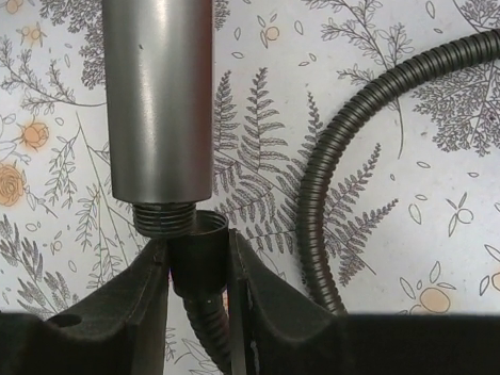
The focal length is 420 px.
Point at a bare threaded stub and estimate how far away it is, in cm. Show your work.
Location: (164, 219)
Endpoints: (134, 221), (193, 219)
Size in the image = sqrt((193 - 134)^2 + (221 - 219)^2) = 59 px
Actual size ≈ 1.8 cm
Distance from the camera = focal length * actual size / size in the image = 420 * 1.8 / 59 = 12.8 cm
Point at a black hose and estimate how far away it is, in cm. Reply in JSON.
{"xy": [315, 183], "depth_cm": 20.2}
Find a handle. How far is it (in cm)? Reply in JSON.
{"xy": [159, 68], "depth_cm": 11.1}
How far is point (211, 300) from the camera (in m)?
0.140
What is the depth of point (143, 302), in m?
0.087
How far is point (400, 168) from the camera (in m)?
0.201
